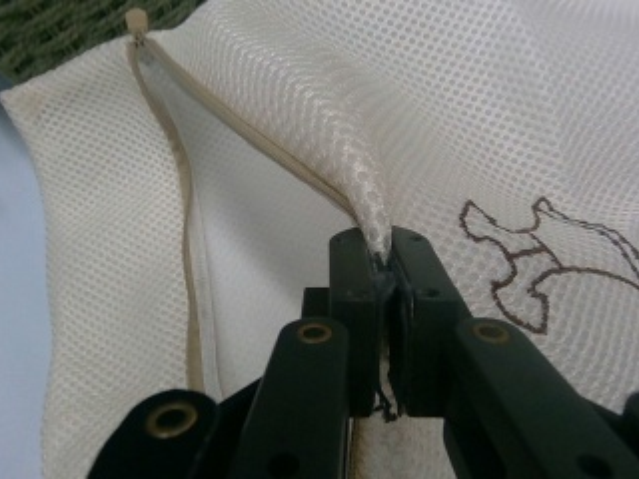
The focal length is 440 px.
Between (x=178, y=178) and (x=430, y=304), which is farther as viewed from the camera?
(x=178, y=178)

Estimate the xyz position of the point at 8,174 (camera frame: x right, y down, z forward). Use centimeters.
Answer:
(-18.2, -3.8, 26.2)

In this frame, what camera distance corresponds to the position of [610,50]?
0.220 m

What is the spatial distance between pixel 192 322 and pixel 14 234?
0.409ft

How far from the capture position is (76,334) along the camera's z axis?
21.0cm

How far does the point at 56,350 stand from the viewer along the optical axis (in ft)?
0.687

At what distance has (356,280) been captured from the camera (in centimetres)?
8.5

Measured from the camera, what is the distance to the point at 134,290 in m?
0.214

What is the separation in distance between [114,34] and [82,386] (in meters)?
0.188

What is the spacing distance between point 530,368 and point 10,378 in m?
0.243

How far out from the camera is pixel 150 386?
19.7 cm

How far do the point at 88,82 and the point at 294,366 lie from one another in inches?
8.75

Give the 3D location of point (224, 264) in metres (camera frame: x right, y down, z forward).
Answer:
(-0.045, 0.012, 0.212)

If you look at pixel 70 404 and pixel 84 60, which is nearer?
pixel 70 404

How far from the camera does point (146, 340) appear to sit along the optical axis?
205mm

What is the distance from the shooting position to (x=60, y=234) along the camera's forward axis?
0.756ft

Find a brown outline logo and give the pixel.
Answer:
[558,262]

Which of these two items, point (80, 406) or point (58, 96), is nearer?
point (80, 406)
